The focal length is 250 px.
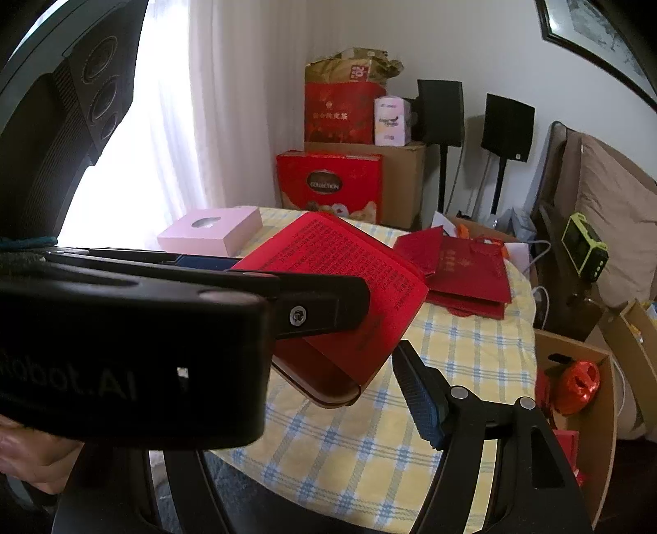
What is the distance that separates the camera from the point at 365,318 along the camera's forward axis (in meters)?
0.095

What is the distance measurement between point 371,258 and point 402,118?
2.360 feet

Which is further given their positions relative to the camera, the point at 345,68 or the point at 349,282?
the point at 345,68

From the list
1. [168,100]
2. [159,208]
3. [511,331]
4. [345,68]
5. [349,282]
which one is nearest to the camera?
[349,282]

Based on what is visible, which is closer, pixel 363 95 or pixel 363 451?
pixel 363 451

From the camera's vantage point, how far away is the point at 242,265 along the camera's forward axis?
101mm

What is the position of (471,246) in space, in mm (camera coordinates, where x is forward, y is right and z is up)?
(315, 213, 37)

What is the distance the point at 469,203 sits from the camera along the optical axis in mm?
953

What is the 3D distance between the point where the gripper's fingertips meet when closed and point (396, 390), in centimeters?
10.9

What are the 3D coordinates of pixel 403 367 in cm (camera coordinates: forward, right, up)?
(9.2, 3.2, -3.8)

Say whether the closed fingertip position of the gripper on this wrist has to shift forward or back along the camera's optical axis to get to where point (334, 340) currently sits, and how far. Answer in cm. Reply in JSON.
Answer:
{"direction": "back", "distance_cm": 4.0}

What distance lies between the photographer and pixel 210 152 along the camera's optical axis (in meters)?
0.489

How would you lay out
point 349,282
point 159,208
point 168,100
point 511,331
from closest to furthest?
point 349,282, point 511,331, point 168,100, point 159,208

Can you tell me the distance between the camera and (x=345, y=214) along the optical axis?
74.8cm

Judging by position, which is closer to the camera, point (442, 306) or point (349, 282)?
point (349, 282)

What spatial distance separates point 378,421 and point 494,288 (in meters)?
0.191

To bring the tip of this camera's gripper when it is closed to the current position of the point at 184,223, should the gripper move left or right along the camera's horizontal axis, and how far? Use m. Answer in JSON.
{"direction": "left", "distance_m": 0.262}

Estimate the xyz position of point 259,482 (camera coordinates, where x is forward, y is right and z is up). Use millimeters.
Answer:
(136, -47, -157)

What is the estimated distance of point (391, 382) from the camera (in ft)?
0.653

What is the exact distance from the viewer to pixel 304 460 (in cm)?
14.7

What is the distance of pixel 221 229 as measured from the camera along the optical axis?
1.217ft

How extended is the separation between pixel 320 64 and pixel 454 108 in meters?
0.444

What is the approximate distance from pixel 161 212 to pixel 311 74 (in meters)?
0.621

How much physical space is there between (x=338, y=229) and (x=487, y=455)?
0.205m

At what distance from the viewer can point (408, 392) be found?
8.6cm

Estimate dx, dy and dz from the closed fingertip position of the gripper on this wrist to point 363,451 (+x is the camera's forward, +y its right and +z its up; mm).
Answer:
(22, 29, -96)

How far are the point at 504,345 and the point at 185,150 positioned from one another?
0.670m
